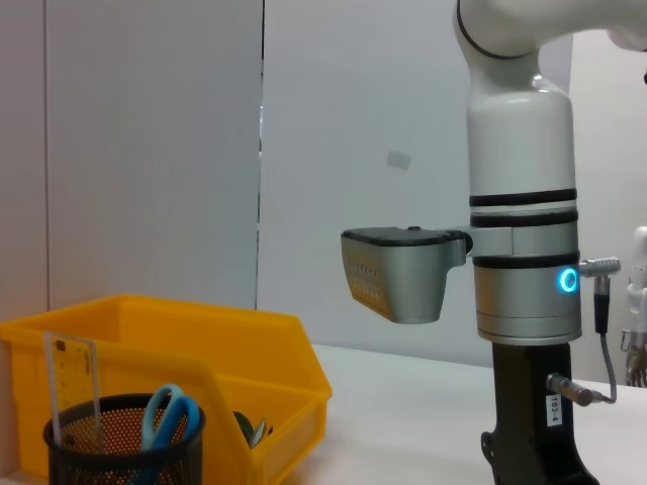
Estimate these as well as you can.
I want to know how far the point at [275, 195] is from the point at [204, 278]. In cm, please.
About 17.8 cm.

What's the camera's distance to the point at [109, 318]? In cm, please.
About 55.5 cm.

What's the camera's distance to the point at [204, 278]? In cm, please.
About 74.3 cm.

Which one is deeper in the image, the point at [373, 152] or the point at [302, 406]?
The point at [373, 152].

